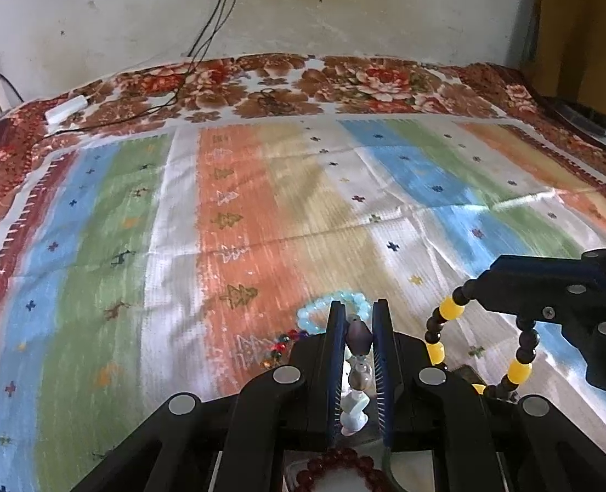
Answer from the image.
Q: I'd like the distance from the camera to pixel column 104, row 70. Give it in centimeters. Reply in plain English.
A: Relative to the camera, pixel column 104, row 70 sits at a depth of 86.0 cm.
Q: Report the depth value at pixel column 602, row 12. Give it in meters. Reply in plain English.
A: Pixel column 602, row 12 has a depth from the camera of 0.551 m.
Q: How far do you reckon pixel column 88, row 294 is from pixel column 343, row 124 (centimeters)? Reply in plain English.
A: A string stretched from pixel column 88, row 294 to pixel column 343, row 124 would measure 62.7 cm.
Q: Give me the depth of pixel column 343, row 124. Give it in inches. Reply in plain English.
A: In this image, the depth of pixel column 343, row 124 is roughly 29.1 in.
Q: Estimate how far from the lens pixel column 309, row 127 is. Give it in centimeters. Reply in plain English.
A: Relative to the camera, pixel column 309, row 127 sits at a depth of 71.1 cm.
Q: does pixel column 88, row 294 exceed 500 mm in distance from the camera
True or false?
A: False.
